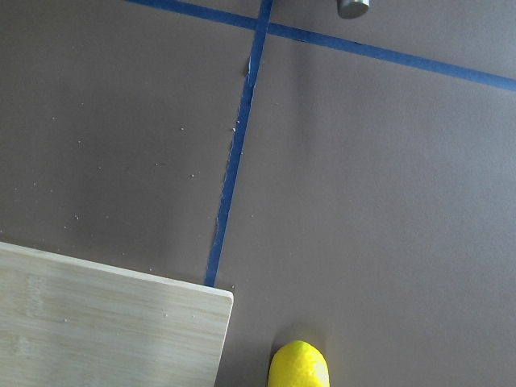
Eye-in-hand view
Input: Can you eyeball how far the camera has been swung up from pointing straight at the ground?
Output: 5°.
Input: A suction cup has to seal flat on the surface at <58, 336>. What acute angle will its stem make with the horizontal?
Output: 87°.
